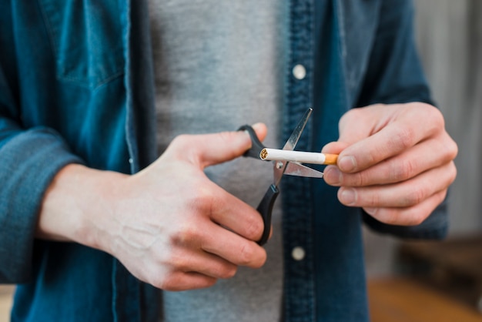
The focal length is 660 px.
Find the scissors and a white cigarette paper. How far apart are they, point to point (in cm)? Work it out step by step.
Scissors: pixel (279, 169), depth ≈ 65.5 cm
White cigarette paper: pixel (297, 156), depth ≈ 59.5 cm
Difference across the image ≈ 1.8 cm
Depth difference = 65.5 − 59.5 = 6.0 cm
Distance = √(difference across the image² + depth difference²) = √(1.8² + 6.0²) = 6.3 cm
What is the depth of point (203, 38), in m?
0.742
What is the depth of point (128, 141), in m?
0.687
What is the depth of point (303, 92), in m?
0.758
